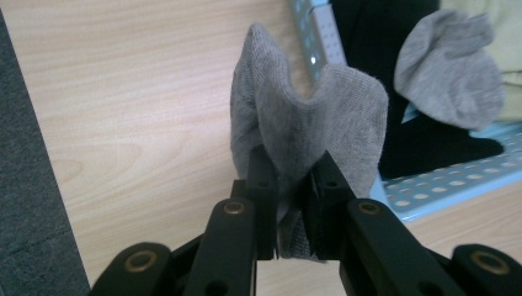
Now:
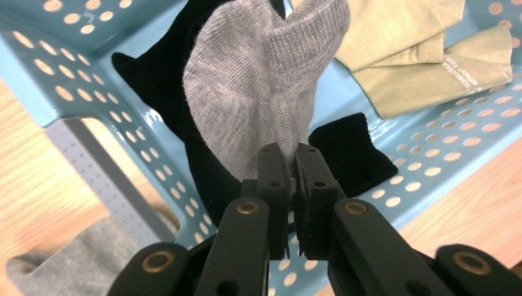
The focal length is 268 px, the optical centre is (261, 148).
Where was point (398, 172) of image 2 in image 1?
[503, 152]
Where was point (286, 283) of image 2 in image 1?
[417, 197]
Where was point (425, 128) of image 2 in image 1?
[516, 136]
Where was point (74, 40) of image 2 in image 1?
out of view
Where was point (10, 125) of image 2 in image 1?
[205, 18]
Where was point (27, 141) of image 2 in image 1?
[212, 35]
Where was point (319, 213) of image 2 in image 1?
on the gripper
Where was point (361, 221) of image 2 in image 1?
on the gripper
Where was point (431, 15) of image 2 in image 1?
out of view
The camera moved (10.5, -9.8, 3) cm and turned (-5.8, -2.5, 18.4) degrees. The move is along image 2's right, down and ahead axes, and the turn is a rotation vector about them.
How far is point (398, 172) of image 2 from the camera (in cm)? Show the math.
In image 1: (503, 152)
Lens distortion: small
Without the rotation = (503, 152) rotated by (5.8, 2.5, -18.4) degrees = (513, 41)
Shift in y = 41 - 172 = -131 px
Pixels from centre = 41 - 148 = -107 px
Depth = (focal length × move down - pixels from centre × move ahead) / shift = (268 × (-9.8) - (-107) × 3) / (-131) = (-2626.4 - (-321)) / (-131) = -2305.4 / (-131) = 17.6 cm
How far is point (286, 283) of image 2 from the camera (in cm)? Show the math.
In image 1: (417, 197)
Lens distortion: small
Without the rotation = (417, 197) rotated by (5.8, 2.5, -18.4) degrees = (436, 116)
Shift in y = 116 - 283 = -167 px
Pixels from centre = 116 - 148 = -32 px
Depth = (focal length × move down - pixels from centre × move ahead) / shift = (268 × (-9.8) - (-32) × 3) / (-167) = (-2626.4 - (-96)) / (-167) = -2530.4 / (-167) = 15.2 cm
